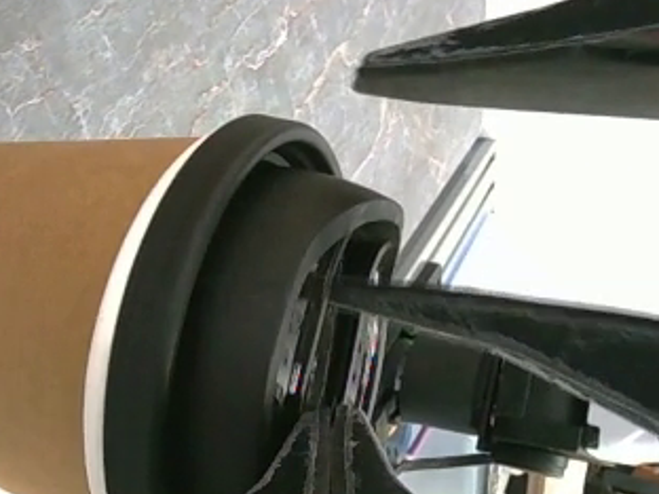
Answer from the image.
Q1. Camera distance of point [210, 444]?
[A] 10.1 in [B] 4.7 in
A1. [B] 4.7 in

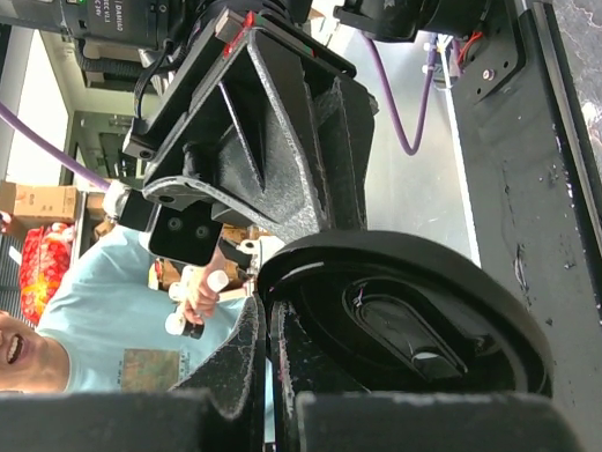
Q2. Camera distance of point [161, 20]?
[A] 2.4 in [B] 5.9 in [C] 3.7 in [D] 9.1 in
A2. [D] 9.1 in

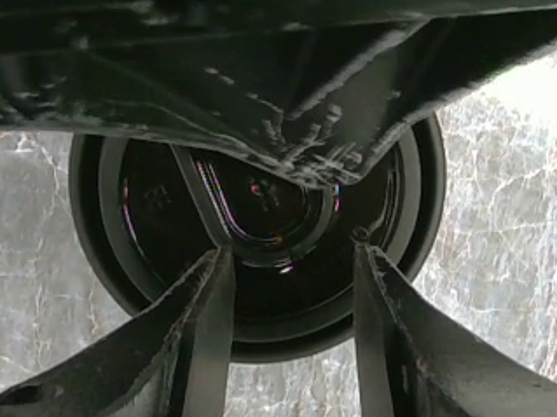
Q3. Camera distance of point [217, 266]?
[A] 2.5 in [B] 5.1 in
A3. [B] 5.1 in

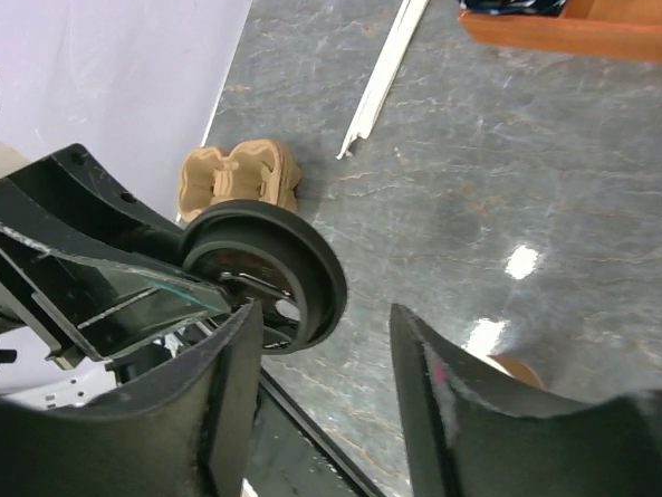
Q4. Camera distance of point [44, 125]?
[A] 24.6 in [B] 48.4 in
A4. [A] 24.6 in

